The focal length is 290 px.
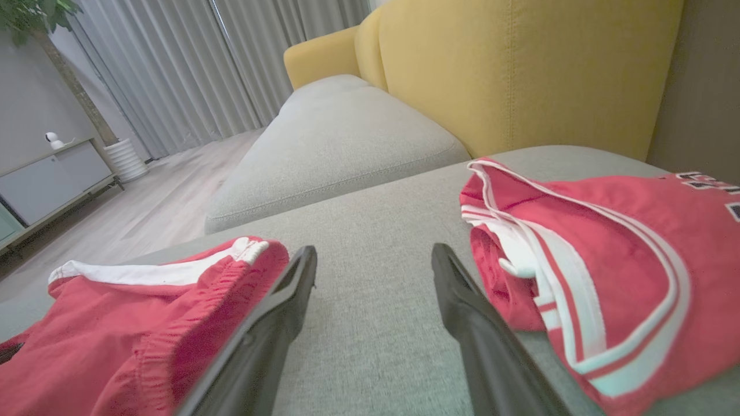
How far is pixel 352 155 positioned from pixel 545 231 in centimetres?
44.4

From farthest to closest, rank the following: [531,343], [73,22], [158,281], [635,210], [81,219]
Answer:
[73,22], [81,219], [158,281], [635,210], [531,343]

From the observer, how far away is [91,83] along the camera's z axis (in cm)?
291.1

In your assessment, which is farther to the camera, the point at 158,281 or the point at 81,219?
the point at 81,219

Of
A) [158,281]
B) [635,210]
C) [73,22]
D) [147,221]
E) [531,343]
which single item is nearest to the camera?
[531,343]

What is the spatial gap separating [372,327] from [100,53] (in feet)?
14.262

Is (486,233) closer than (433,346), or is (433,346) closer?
(433,346)

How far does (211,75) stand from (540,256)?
152.60 inches

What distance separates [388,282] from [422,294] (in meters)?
0.028

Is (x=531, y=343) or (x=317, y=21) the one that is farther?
(x=317, y=21)

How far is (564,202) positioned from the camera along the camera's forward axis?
0.629 ft

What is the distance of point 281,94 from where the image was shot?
11.143 feet

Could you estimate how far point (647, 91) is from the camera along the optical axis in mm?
461

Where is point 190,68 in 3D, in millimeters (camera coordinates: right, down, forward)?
(-1944, -1509, 3160)

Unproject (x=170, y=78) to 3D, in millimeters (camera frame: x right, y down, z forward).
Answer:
(-2190, -1426, 3179)

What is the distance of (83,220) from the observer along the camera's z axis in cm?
205.3

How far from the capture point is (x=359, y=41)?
1.965 m

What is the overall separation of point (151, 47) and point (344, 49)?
86.04 inches

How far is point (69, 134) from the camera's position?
7.969 feet

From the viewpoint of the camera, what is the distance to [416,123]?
0.660m

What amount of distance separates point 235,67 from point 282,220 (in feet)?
11.627

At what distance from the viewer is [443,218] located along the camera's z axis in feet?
0.868

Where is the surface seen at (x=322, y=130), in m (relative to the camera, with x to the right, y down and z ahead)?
(-0.119, -0.194, 0.738)
